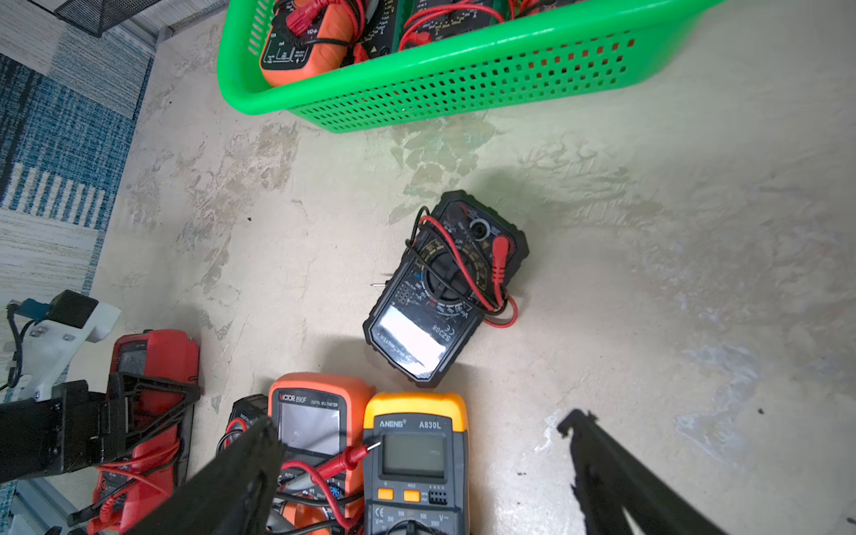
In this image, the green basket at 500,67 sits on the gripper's right.
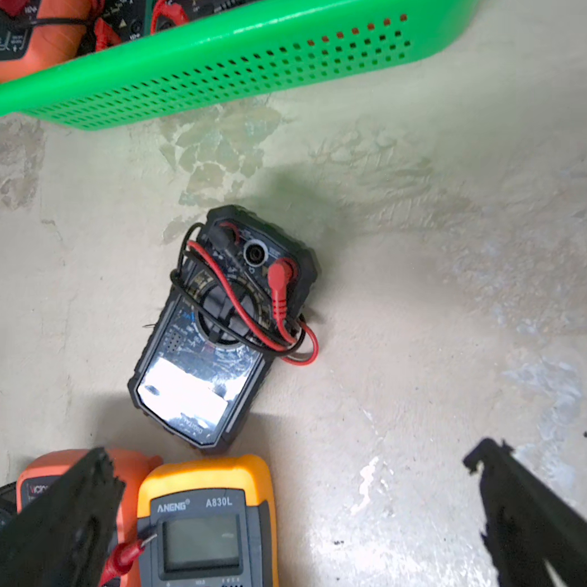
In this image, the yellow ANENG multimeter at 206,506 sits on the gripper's left.
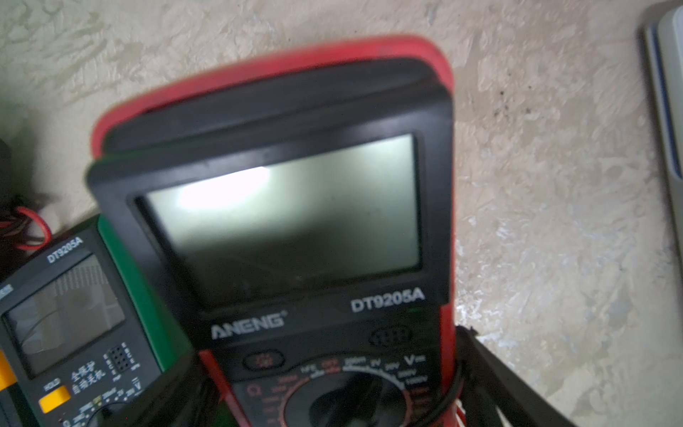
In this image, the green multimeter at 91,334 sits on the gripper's left.
